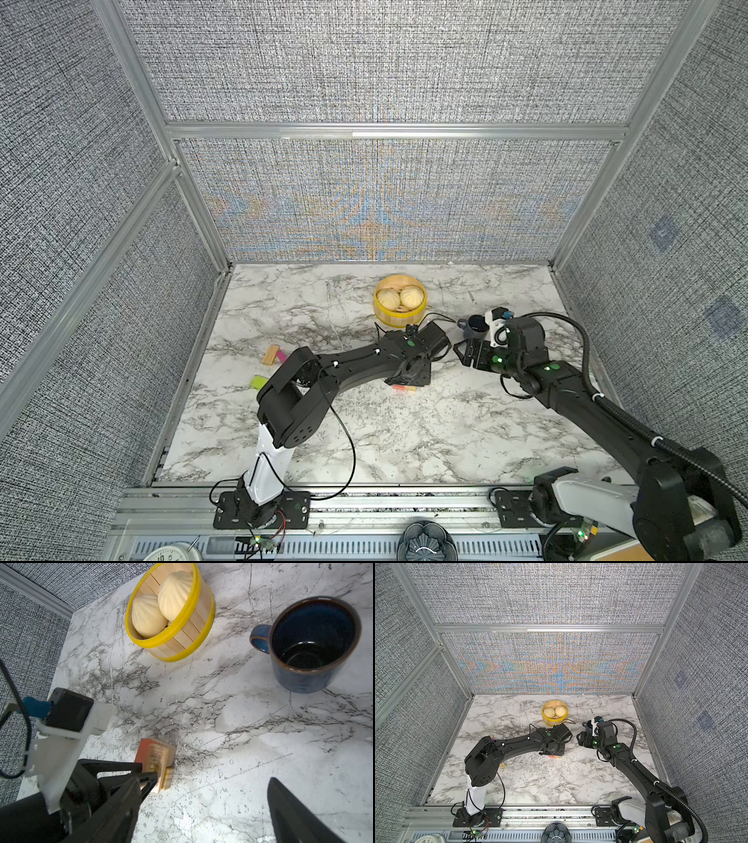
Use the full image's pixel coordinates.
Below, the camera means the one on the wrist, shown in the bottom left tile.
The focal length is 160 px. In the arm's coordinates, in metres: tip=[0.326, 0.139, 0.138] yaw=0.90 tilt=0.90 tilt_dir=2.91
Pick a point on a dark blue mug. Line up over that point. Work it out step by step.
Dark blue mug: at (314, 643)
Where the gripper would land: (248, 768)
Gap right in the picture: about 0.091 m
Gap up in the picture: about 0.126 m
Picture right, in the arm's axes = (cos(yaw), sin(yaw)) = (cos(0.90), sin(0.90)) = (0.622, 0.783)
Picture up, in the arm's axes = (-sin(yaw), cos(yaw)) = (-0.783, 0.622)
Move = gap right * picture right + gap up * picture up = 0.091 * (0.622, 0.783) + 0.126 * (-0.783, 0.622) = (-0.042, 0.150) m
Goal = tip + move = (0.326, 0.139) + (-0.042, 0.150) = (0.284, 0.289) m
Distance to move = sqrt((-0.042)^2 + 0.150^2) = 0.156 m
Lined up before the move (within 0.02 m)? 0.156 >= 0.02, so no
